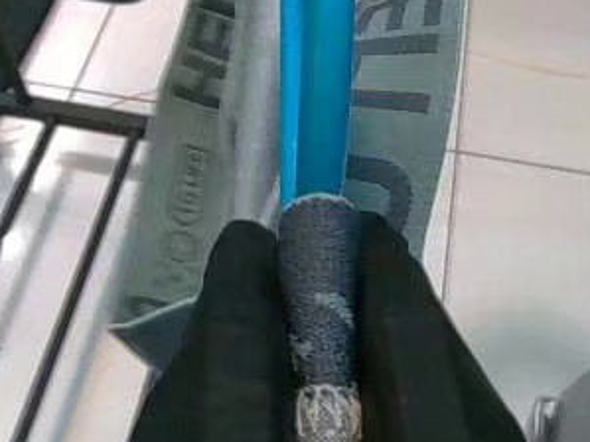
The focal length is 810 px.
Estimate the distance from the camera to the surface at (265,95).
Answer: about 11.5cm
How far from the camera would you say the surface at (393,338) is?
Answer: about 7.5cm
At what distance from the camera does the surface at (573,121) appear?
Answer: about 113.7cm
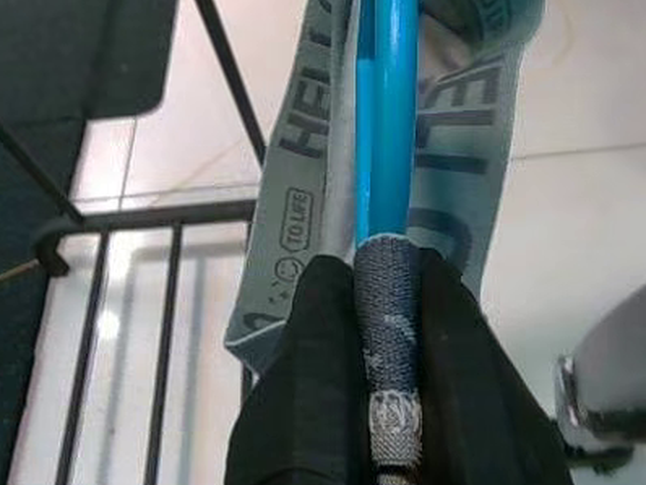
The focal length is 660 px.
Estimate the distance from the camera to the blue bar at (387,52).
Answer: about 10.2cm
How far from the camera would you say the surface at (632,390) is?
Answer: about 53.0cm
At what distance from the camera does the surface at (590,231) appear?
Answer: about 97.4cm
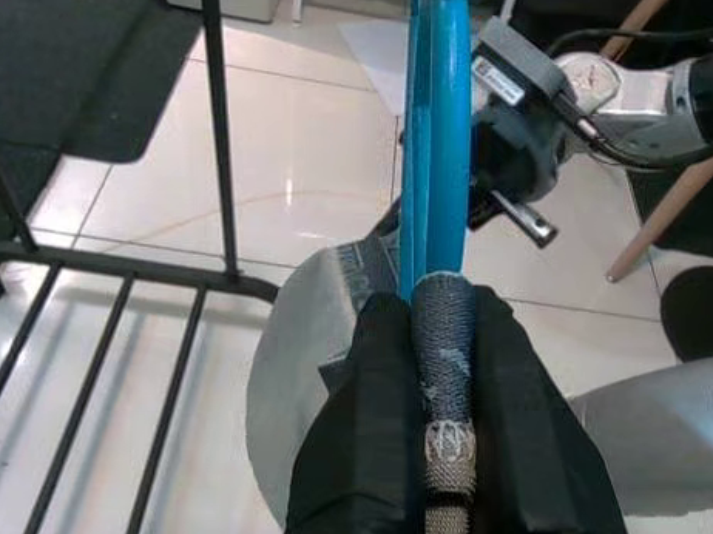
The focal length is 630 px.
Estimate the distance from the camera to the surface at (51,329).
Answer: about 94.7cm
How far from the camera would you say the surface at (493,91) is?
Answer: about 29.5cm
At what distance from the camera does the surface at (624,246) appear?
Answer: about 127.4cm
